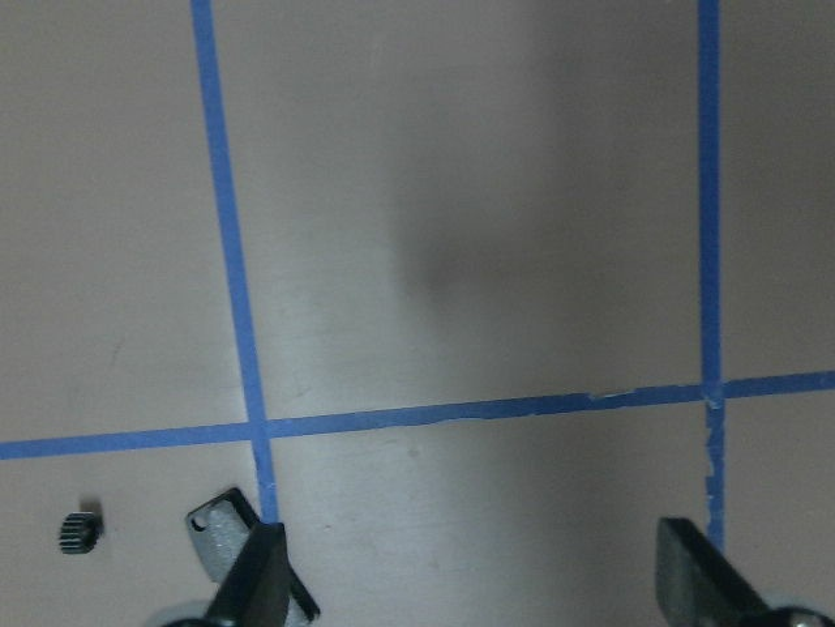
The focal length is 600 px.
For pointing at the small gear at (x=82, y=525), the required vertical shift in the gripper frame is down.
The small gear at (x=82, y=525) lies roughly 10.6 inches from the fingertips.
